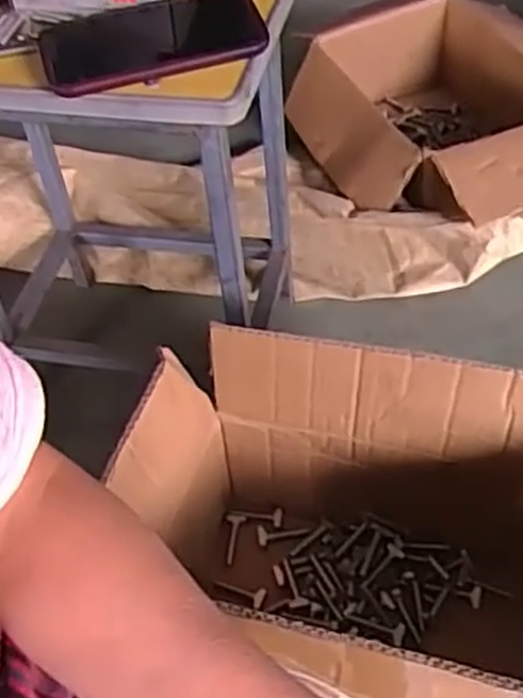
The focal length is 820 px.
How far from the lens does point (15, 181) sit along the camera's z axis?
105.5 cm

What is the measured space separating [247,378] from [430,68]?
0.866m

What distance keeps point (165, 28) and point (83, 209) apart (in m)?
0.457

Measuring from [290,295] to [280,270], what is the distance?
0.232 ft

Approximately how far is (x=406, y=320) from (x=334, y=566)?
0.380 m

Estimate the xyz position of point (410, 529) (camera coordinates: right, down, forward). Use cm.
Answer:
(14.5, 17.5, 79.9)

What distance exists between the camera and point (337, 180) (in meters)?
1.186

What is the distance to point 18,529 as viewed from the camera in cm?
37.1

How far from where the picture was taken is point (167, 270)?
1.068 metres

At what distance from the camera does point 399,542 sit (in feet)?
2.663

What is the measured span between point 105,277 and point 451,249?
18.10 inches

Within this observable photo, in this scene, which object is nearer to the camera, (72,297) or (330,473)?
(330,473)

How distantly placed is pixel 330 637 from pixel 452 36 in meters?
1.047

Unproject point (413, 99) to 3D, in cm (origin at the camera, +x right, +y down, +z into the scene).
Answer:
(26.0, -42.7, 140.0)

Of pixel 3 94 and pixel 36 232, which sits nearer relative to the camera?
pixel 3 94

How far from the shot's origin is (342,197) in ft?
3.705

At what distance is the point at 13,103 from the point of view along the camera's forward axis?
2.061 feet

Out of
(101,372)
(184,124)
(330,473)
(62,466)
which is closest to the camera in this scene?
(62,466)

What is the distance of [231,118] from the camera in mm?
596

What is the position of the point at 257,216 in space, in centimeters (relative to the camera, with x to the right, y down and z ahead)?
(-0.6, -18.7, 115.4)

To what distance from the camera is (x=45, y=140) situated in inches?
37.95

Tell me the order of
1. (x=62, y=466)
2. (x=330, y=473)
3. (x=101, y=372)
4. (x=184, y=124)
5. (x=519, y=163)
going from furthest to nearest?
(x=519, y=163) > (x=101, y=372) > (x=330, y=473) > (x=184, y=124) > (x=62, y=466)
